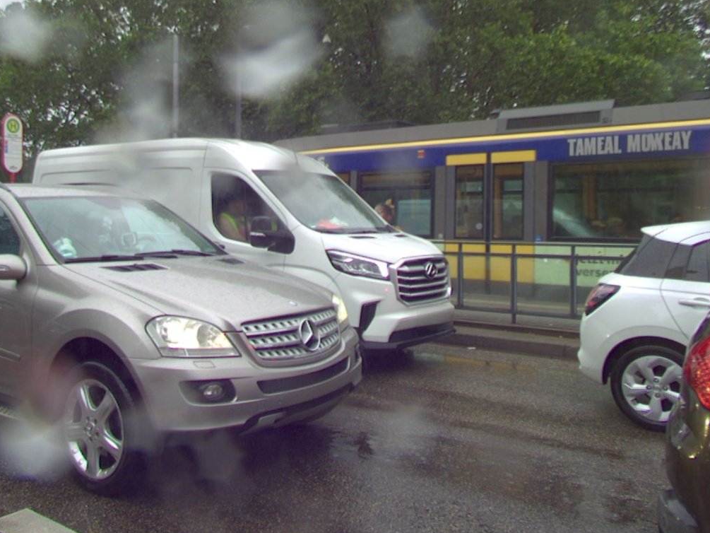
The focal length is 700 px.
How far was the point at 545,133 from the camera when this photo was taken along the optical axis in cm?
1182

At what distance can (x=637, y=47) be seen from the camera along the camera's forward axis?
32177 millimetres

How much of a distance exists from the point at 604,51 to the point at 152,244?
31105 millimetres

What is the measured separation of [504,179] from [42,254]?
9.12 m

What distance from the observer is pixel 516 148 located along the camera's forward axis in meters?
12.0

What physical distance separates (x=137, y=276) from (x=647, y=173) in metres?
9.12

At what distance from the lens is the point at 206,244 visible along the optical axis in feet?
17.7

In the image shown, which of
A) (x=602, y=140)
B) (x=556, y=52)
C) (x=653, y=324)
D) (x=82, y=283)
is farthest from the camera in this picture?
(x=556, y=52)

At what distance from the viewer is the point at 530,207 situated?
1197 centimetres

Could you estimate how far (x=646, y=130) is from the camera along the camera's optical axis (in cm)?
1104

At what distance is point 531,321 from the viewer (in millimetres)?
9300

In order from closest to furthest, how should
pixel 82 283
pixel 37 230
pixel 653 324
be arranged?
1. pixel 82 283
2. pixel 37 230
3. pixel 653 324

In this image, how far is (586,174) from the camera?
1135 centimetres

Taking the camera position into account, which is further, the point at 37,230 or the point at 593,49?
the point at 593,49

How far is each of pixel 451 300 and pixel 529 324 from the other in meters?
2.02

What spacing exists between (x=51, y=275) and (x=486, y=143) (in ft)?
31.0

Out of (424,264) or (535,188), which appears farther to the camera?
(535,188)

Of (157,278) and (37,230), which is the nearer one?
(157,278)

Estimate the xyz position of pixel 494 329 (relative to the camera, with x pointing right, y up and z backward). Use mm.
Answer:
(1661, -719, -9047)

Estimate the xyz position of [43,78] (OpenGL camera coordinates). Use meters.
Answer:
(-20.25, 11.89, -42.84)

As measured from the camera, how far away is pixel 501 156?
12.1 meters

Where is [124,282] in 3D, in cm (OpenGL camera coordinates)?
(-128, -9, -381)

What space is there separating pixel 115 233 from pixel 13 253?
1.72 metres
